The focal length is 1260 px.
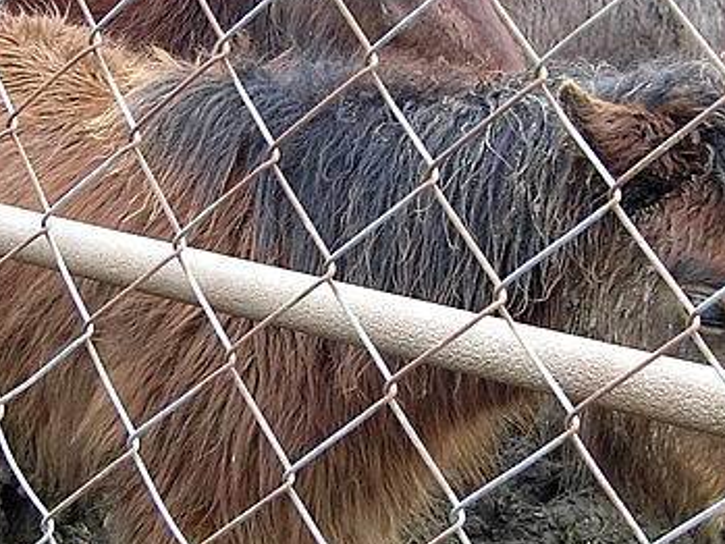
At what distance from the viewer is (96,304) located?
8.61ft

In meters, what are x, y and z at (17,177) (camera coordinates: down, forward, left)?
(-0.21, 2.82, 0.77)

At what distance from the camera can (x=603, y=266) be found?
225cm

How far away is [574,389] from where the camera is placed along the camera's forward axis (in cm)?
127

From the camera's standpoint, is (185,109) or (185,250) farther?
(185,109)

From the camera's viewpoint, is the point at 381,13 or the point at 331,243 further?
the point at 381,13

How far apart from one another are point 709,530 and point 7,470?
77.0 inches

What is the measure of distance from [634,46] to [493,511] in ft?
6.25

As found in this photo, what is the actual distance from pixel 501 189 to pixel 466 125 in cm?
13

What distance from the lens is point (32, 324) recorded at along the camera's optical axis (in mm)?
2732

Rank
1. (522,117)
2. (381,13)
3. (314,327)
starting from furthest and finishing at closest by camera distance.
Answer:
1. (381,13)
2. (522,117)
3. (314,327)

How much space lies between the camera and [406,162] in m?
2.27

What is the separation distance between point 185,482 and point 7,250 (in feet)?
2.82

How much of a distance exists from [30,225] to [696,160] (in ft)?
3.81

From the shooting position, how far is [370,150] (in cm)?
230

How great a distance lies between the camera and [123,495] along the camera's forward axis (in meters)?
2.66

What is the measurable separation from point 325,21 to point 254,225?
1809mm

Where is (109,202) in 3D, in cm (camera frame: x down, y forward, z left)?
(-14, 263, 53)

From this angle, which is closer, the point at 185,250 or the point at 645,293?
the point at 185,250

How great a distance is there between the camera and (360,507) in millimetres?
2552

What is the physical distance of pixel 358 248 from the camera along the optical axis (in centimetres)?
228

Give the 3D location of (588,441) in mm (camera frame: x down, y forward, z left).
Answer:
(344, 2536, -460)

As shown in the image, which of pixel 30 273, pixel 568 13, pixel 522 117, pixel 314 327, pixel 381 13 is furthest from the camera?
pixel 568 13
